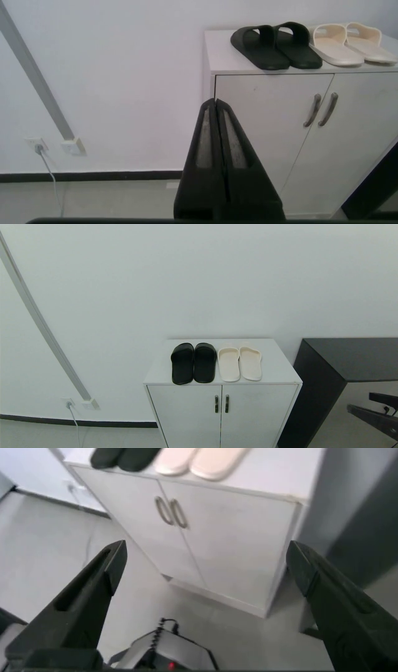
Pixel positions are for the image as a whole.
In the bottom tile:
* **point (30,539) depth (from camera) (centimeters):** 132.9
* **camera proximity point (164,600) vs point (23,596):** point (164,600)
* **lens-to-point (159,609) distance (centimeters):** 100.3
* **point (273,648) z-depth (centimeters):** 85.6
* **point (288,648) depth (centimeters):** 84.5
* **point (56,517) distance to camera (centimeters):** 132.5
